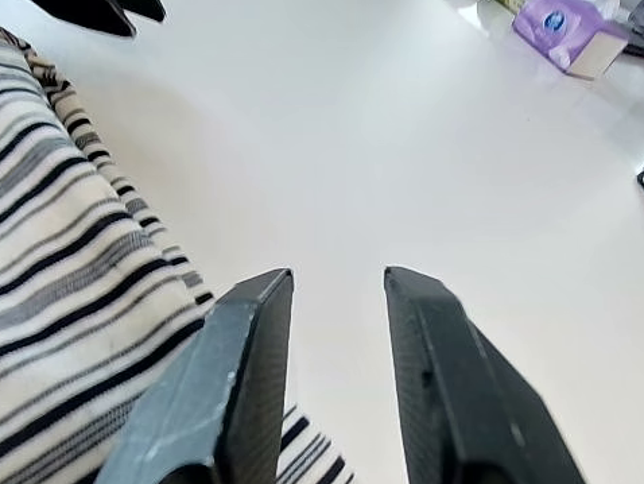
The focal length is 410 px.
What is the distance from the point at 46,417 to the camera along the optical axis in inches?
4.77

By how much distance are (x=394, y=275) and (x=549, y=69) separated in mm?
689

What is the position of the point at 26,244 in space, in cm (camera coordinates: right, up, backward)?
(-10.4, -0.1, -15.1)

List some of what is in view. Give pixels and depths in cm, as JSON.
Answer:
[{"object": "purple box", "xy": [569, 27], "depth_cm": 57.9}, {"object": "striped cloth", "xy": [23, 312], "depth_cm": 13.7}]

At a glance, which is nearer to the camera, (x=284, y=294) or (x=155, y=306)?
(x=284, y=294)

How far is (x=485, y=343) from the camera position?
6.6 centimetres

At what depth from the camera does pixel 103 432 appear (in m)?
0.123

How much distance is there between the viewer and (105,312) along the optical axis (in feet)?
0.471

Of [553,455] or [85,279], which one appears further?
[85,279]

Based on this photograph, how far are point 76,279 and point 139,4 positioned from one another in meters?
0.172

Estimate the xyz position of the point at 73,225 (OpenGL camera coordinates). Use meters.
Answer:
(-0.091, 0.006, -0.156)

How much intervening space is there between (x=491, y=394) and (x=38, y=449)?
124mm

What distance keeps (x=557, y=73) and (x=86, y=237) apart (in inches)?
27.78

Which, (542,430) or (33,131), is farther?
(33,131)

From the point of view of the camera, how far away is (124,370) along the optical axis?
0.134 meters

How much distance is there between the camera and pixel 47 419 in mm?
121

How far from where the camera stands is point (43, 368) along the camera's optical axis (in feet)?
0.420

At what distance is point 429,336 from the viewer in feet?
0.219
